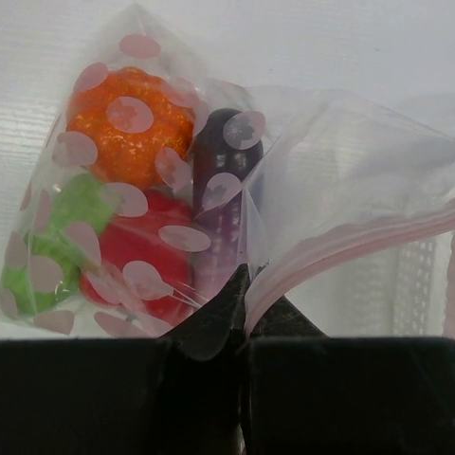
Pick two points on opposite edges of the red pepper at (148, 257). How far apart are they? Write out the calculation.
True size ≈ 5.8 cm
Opposite edges: (103, 258), (190, 257)
Size in pixels = √((190 - 103)² + (258 - 257)²) = 87 px
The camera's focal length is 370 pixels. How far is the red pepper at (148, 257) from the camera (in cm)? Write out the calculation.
Depth = focal length · true size / size in pixels = 370 · 5.8 / 87 = 24.7 cm
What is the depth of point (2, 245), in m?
0.27
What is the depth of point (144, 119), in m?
0.25
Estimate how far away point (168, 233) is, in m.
0.24
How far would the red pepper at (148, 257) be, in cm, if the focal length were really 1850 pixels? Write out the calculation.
Depth = focal length · true size / size in pixels = 1850 · 5.8 / 87 = 123.3 cm
